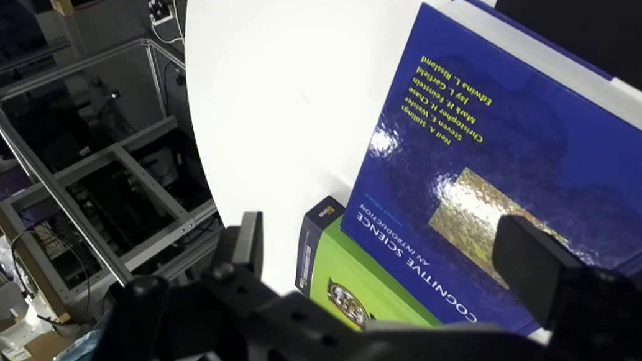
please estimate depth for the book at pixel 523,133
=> Its depth is about 25.8 centimetres.
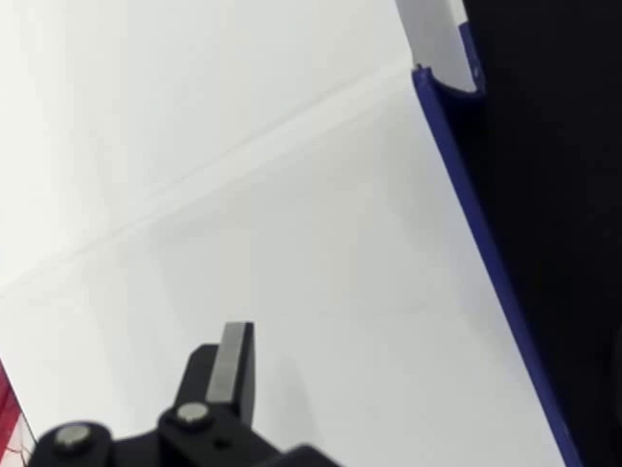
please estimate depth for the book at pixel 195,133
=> Its depth is about 21.3 centimetres.
